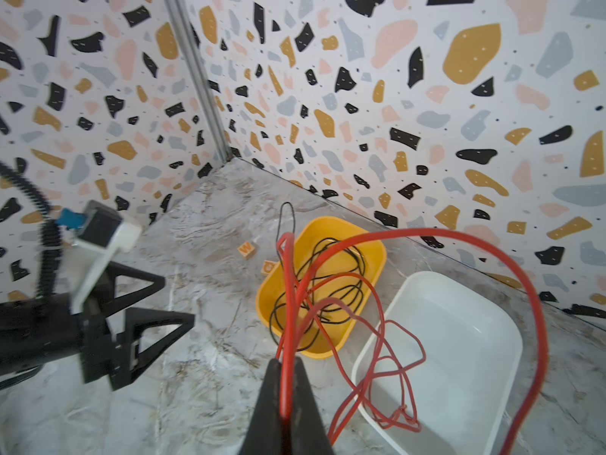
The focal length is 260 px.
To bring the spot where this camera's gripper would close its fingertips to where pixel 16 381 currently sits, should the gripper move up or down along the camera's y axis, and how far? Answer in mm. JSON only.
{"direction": "down", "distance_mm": 75}

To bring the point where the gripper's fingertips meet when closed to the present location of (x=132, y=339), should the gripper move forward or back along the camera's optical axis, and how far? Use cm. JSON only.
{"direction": "forward", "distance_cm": 12.6}

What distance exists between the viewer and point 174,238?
1.993 feet

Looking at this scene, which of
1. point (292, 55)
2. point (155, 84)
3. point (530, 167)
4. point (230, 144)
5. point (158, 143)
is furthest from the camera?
point (230, 144)

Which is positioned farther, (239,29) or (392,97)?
(239,29)

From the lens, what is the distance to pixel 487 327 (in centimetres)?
42.6

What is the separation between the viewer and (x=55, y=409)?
0.406m

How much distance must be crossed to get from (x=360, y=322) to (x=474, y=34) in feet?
1.365

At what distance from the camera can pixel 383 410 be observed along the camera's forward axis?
1.280 feet

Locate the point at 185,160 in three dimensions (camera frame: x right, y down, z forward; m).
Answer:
(-0.344, -0.183, 0.719)

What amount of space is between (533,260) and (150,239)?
78.1 centimetres

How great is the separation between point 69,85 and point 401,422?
788 millimetres

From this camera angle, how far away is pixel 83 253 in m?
0.224

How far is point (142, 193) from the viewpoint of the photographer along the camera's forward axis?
65.2 centimetres

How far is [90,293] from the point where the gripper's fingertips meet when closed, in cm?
24.9

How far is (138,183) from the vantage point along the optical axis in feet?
2.077

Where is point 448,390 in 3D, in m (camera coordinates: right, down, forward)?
(0.214, 0.227, 0.401)

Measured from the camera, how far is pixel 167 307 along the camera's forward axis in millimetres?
501

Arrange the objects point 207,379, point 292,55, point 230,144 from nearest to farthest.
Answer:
point 207,379, point 292,55, point 230,144

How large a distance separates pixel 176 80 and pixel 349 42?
44.4cm

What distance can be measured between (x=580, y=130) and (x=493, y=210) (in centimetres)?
14.6

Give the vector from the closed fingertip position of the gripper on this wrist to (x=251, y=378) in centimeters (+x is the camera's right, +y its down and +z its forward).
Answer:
(-7.9, 18.5, 32.8)

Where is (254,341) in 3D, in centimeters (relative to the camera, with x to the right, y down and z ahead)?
(-8.9, 19.1, 45.7)

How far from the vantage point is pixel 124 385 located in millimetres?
226

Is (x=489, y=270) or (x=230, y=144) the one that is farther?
(x=230, y=144)

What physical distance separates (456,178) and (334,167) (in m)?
0.240

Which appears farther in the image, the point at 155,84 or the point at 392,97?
the point at 155,84
